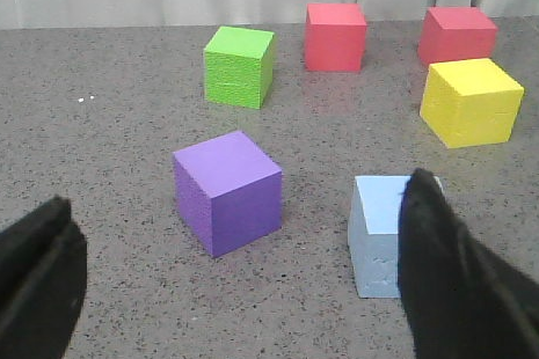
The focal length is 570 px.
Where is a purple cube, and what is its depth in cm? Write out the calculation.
Pixel: (228, 182)
Edges: (212, 140), (248, 242)
Size in the image = √((248 - 212)² + (242 - 140)²) = 108 px
Real size ≈ 8.2 cm
Distance = focal length · real size / size in the image = 570 · 8.2 / 108 = 43.3 cm
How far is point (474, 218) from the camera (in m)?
0.456
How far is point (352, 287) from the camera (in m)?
0.397
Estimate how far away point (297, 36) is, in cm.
73.2
